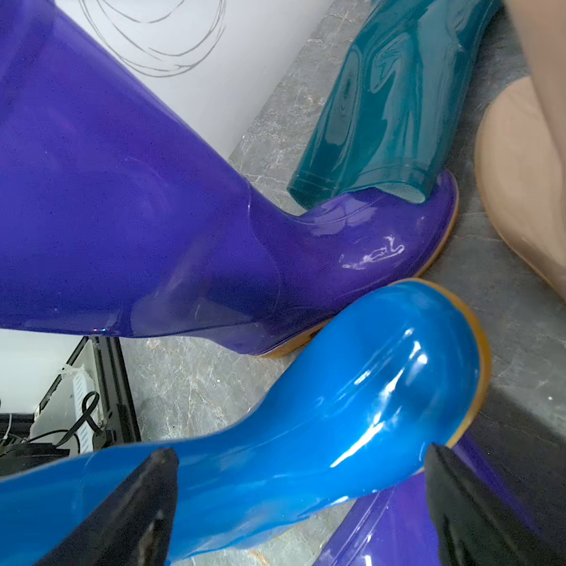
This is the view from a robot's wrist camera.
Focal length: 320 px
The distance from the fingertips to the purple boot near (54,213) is 14.0 cm.
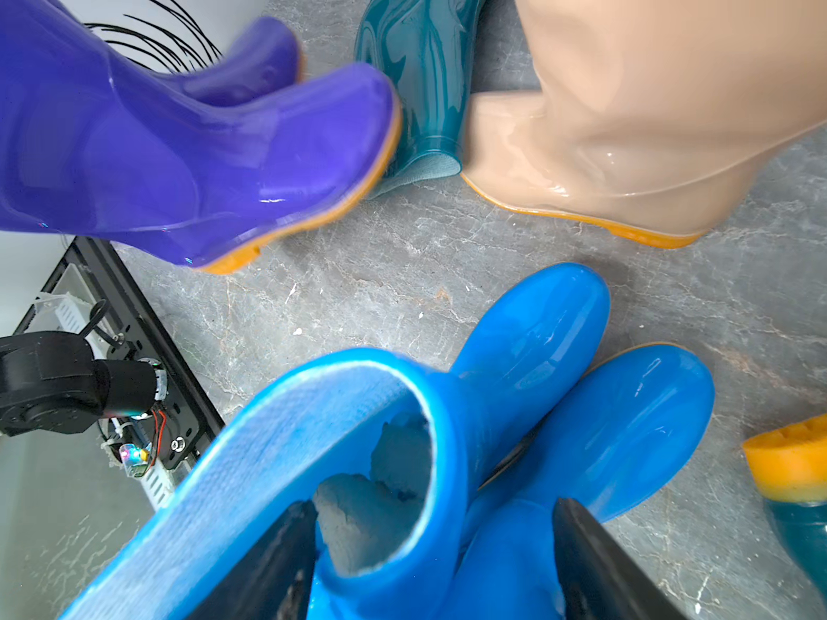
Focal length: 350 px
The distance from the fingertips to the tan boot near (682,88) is 18.2 cm.
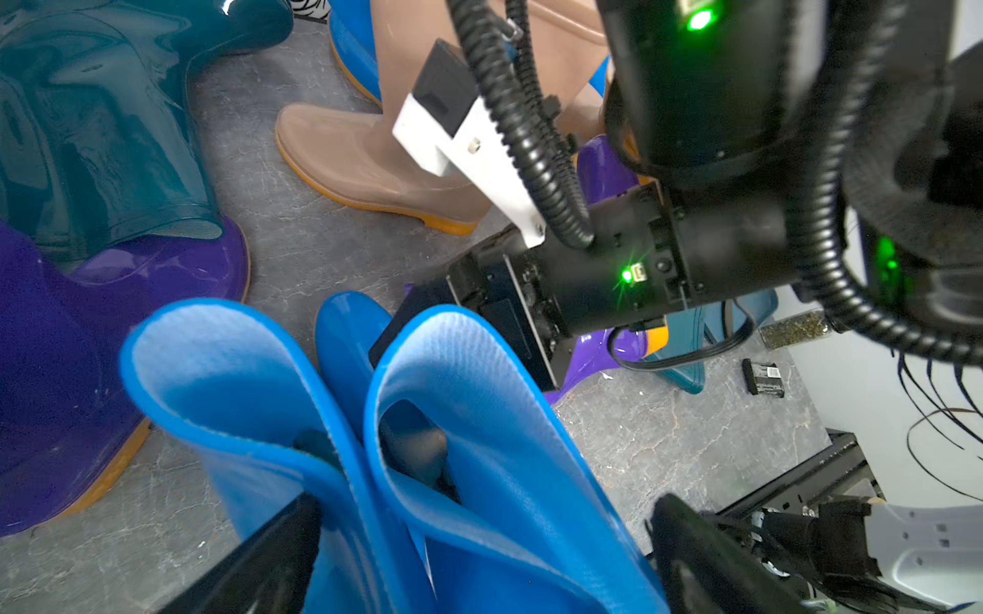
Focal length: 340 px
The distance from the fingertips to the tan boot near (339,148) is 37.0 cm.
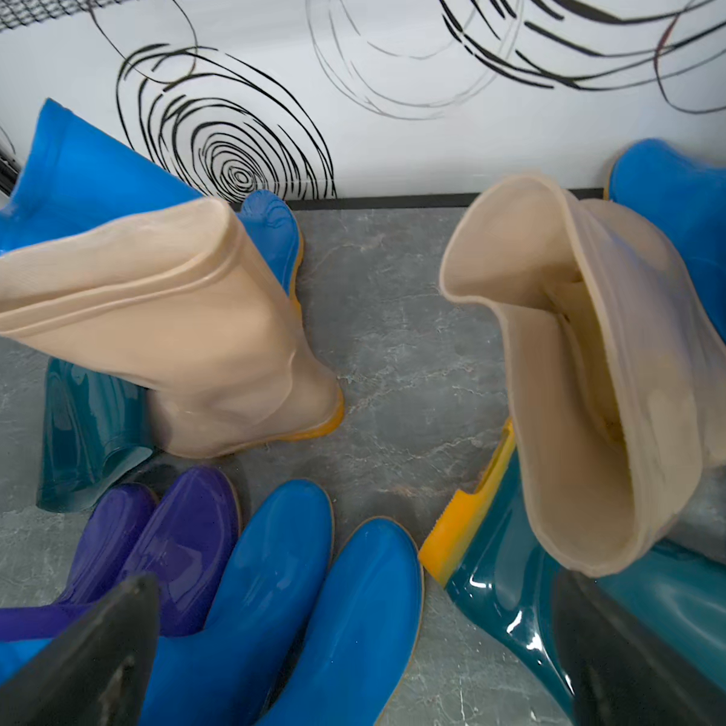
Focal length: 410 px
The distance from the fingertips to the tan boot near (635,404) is 11.5 cm.
